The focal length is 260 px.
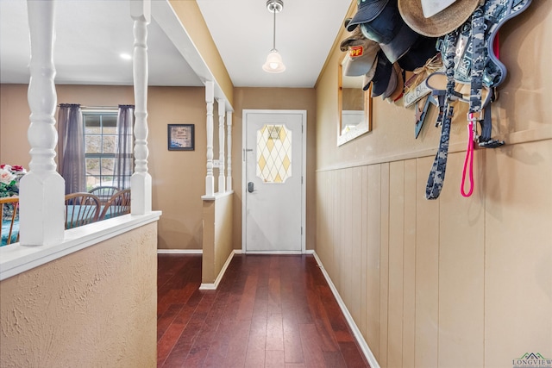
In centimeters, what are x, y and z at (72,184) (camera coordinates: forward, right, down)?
(355, -274, 0)

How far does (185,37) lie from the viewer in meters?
1.73

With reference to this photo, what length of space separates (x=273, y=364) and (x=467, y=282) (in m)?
1.20

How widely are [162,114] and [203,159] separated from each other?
2.85 ft

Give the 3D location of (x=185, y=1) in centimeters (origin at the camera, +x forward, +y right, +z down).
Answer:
(167, -58, -116)

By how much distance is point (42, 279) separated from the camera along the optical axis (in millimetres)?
664

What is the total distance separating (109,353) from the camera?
3.15 ft

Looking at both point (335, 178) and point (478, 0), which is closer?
point (478, 0)

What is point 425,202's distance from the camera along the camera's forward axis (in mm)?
1049

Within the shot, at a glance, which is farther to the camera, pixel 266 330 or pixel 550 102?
pixel 266 330

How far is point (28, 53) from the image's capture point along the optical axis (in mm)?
2898

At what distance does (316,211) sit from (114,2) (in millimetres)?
3043

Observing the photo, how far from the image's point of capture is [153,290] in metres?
1.34

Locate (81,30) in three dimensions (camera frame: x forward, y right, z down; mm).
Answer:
(2396, -1768, -1396)

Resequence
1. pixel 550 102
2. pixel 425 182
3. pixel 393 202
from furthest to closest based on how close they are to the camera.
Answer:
pixel 393 202 → pixel 425 182 → pixel 550 102

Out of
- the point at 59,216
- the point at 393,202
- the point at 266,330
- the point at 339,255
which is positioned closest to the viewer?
the point at 59,216

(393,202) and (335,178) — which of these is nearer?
(393,202)

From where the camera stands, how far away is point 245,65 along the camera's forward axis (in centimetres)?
305

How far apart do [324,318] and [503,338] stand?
1493mm

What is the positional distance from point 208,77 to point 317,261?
8.19ft

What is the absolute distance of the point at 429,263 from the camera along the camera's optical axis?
102 cm

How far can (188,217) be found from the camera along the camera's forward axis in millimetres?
3812

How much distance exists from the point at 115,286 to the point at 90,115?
368 centimetres
